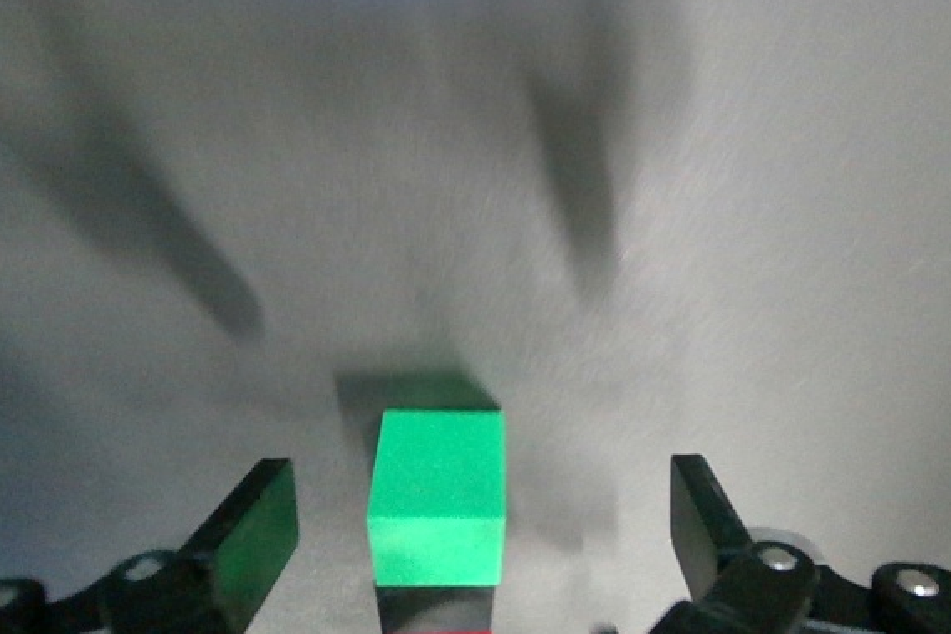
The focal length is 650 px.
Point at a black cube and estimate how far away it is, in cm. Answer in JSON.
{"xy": [434, 614], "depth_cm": 18.2}
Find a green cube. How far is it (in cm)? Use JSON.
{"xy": [439, 517], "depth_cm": 15.1}
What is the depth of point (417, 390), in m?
0.182
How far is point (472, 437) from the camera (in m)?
0.174
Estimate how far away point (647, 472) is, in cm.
21.5
